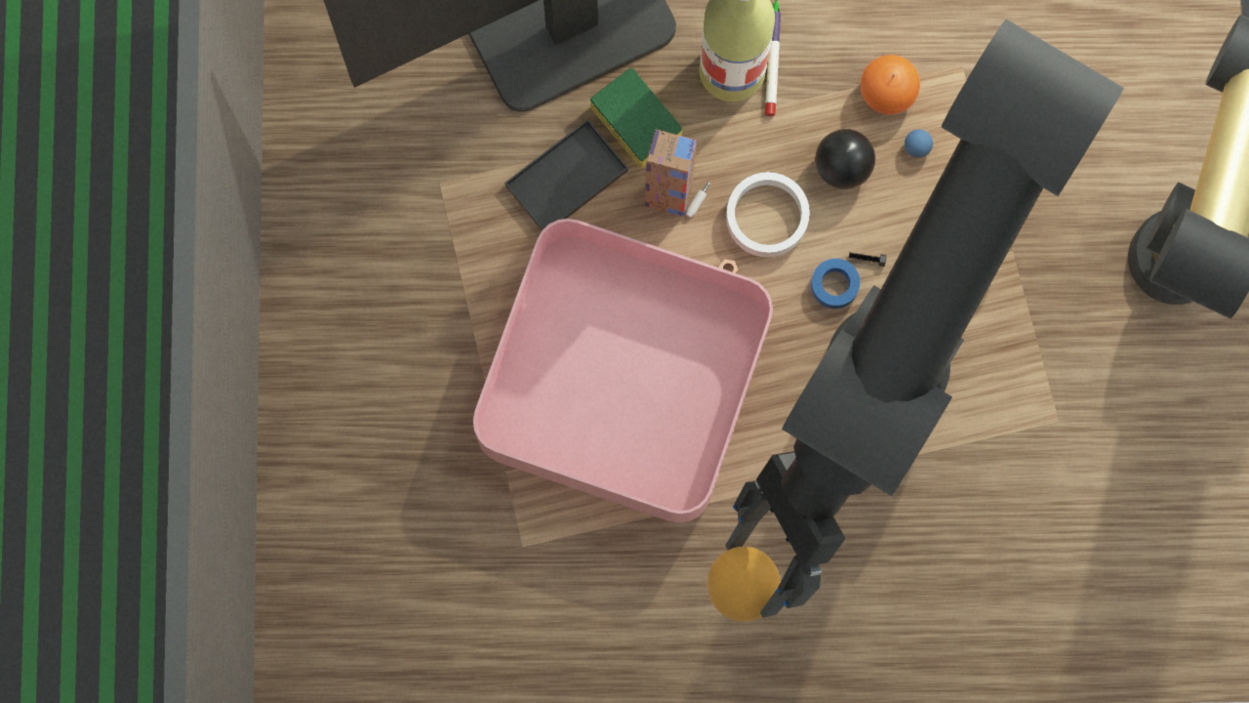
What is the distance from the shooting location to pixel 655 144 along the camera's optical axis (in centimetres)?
275.8

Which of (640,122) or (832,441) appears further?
(640,122)

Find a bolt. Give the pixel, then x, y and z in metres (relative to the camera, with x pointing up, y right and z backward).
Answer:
(869, 258), at (0.105, 0.277, -2.922)

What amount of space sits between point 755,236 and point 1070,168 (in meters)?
0.839

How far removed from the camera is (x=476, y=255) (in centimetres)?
293.1

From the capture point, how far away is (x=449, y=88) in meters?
2.969

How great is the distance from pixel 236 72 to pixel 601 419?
55.3 centimetres

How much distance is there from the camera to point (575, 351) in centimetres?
290.6

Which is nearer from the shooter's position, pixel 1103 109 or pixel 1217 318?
pixel 1103 109

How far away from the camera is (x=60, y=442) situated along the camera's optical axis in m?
3.655

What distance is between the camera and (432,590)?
9.373ft

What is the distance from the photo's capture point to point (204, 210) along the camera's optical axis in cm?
253.2

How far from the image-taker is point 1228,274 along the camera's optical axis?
2.535 metres

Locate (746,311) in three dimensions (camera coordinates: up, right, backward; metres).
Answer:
(0.044, 0.138, -2.915)

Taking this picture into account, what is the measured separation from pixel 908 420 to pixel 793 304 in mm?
685

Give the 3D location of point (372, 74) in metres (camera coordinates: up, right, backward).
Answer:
(0.304, -0.277, -2.849)

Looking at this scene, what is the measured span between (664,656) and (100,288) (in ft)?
4.073

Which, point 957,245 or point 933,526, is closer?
point 957,245
